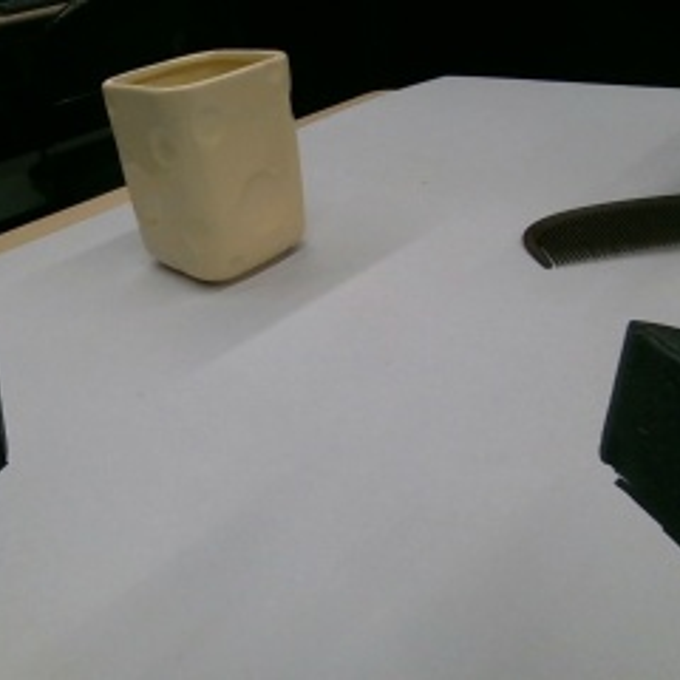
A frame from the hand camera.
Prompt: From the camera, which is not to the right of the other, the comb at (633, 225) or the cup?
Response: the cup

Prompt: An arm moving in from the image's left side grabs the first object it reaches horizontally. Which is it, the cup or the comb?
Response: the cup

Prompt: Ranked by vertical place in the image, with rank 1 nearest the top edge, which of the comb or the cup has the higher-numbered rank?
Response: the comb

